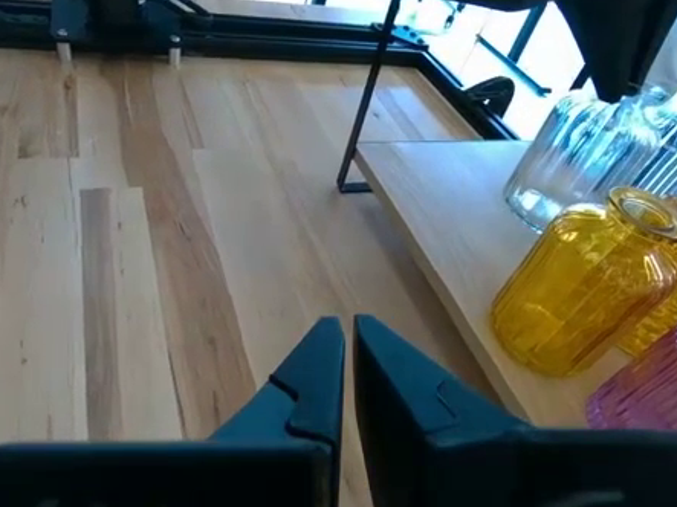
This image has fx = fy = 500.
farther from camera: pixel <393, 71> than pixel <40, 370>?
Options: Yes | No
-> Yes
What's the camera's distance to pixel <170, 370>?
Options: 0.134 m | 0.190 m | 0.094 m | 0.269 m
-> 0.269 m
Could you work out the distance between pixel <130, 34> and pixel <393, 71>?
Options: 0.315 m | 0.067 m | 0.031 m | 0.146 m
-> 0.315 m
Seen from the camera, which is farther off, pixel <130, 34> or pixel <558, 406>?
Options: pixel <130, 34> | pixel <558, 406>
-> pixel <130, 34>
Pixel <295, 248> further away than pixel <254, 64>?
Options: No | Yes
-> No
